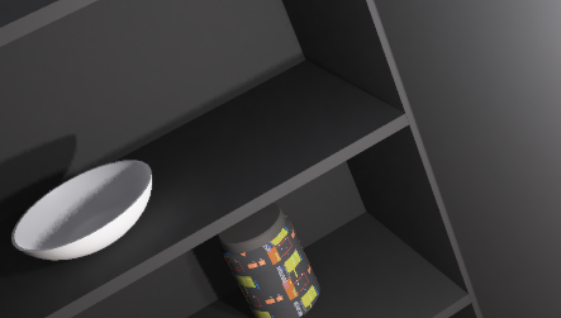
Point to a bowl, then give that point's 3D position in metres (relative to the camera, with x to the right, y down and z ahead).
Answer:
(85, 212), at (-0.202, 0.055, 0.866)

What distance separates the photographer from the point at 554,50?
0.620 m

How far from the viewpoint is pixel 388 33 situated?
2.493 feet

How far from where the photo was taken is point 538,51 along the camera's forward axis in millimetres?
632

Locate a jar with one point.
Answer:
[270,266]

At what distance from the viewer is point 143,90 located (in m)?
0.961

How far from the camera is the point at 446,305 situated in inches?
35.58
